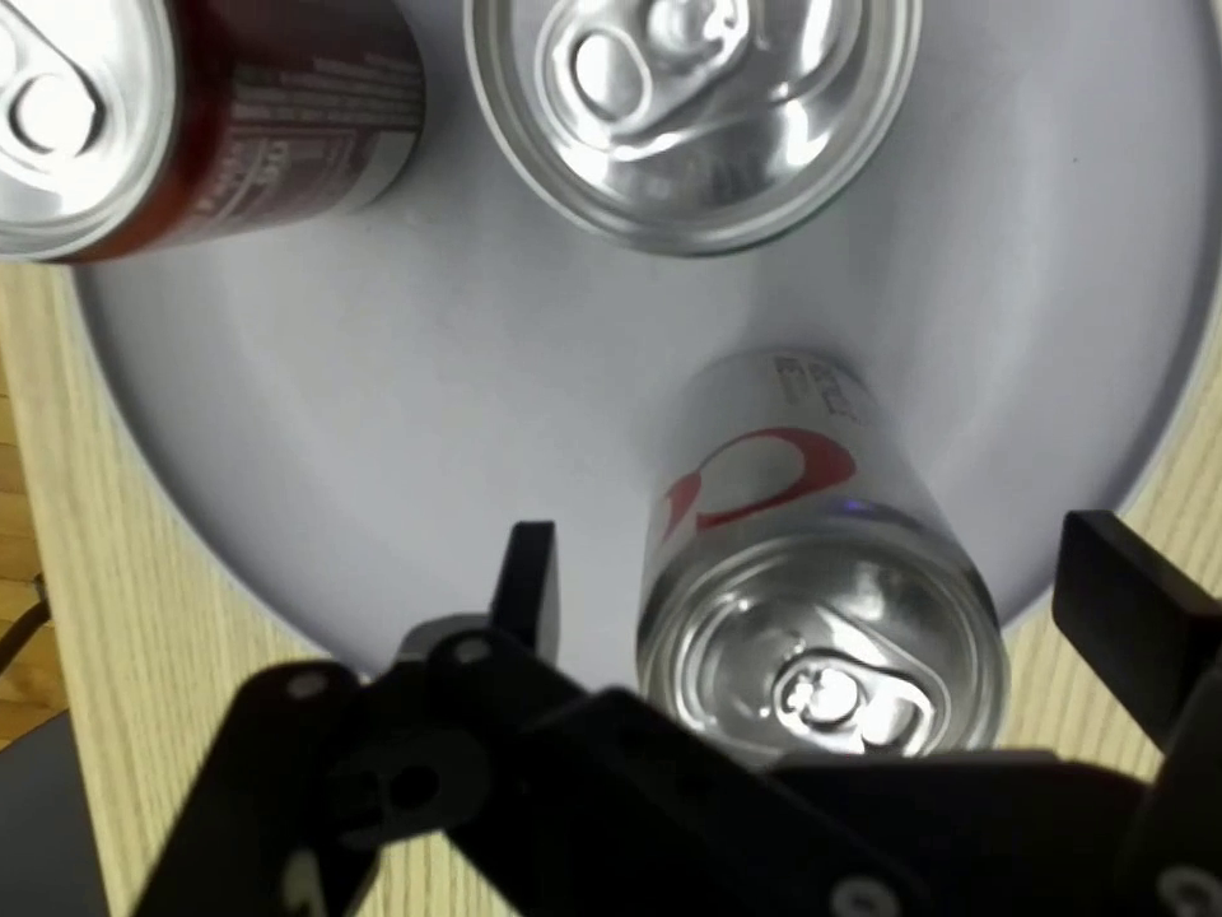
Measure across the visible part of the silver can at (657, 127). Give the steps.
Real size ≈ 4.9 cm
Edge pixels: (491, 127), (889, 127)
Apparent size = 889 − 491 = 398 px
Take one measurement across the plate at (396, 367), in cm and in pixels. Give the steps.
Real size ≈ 26.1 cm
Edge pixels: (93, 342), (1204, 342)
Apparent size = 1204 − 93 = 1111 px
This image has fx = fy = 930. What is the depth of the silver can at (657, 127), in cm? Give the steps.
Distance = focal length × real size ÷ apparent size = 930 × 4.9 ÷ 398 = 11.4 cm
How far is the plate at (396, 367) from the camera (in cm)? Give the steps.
Distance = focal length × real size ÷ apparent size = 930 × 26.1 ÷ 1111 = 21.8 cm
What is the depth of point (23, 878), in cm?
69.7
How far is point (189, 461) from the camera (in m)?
0.240
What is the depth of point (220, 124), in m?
0.129
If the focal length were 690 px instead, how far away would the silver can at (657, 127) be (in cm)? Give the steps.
Distance = focal length × real size ÷ apparent size = 690 × 4.9 ÷ 398 = 8.5 cm
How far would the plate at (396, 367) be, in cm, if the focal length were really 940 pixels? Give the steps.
Distance = focal length × real size ÷ apparent size = 940 × 26.1 ÷ 1111 = 22.1 cm
